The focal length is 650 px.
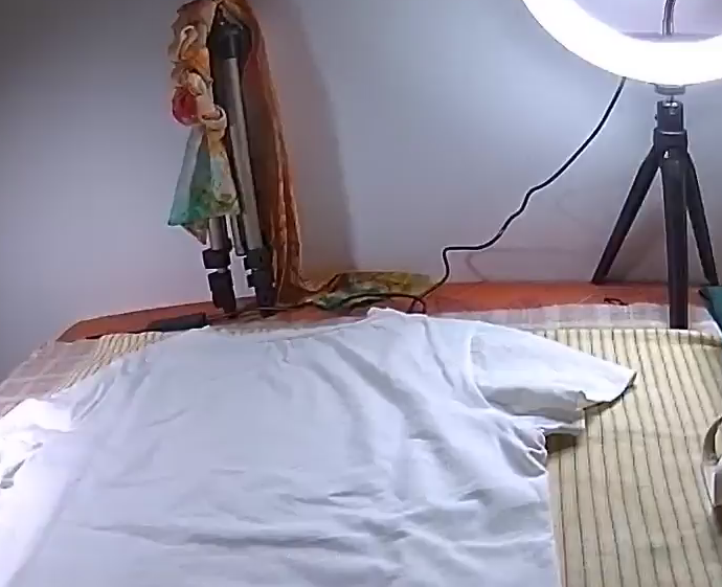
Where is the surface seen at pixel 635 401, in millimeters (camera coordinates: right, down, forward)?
(196, 72, 426)

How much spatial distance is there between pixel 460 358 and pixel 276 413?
15.1 cm

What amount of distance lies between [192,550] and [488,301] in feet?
1.257

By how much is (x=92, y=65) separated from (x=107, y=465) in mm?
471

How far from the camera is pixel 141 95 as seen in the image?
679 millimetres

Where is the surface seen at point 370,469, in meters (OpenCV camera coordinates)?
(0.006, 0.111, 0.398)

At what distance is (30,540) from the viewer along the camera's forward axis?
0.388 meters

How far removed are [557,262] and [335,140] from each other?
0.260m

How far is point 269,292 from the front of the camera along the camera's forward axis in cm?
67.7

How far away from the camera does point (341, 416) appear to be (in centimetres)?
46.4

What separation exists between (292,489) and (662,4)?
0.499m

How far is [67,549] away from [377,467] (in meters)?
0.215

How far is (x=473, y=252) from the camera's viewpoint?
2.202 feet

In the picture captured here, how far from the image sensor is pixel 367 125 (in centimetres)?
64.3

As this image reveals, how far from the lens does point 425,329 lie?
56.5cm

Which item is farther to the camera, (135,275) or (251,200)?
(135,275)

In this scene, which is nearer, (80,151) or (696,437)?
(696,437)

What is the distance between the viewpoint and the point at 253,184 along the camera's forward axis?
2.117 ft

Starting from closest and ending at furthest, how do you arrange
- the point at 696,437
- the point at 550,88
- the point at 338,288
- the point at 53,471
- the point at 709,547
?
the point at 709,547 → the point at 696,437 → the point at 53,471 → the point at 550,88 → the point at 338,288

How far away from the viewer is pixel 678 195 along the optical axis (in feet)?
1.722

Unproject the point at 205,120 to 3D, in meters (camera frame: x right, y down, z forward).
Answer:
(-0.149, -0.170, 0.596)

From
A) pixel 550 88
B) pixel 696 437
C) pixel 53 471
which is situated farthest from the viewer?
pixel 550 88

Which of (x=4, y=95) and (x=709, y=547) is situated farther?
(x=4, y=95)
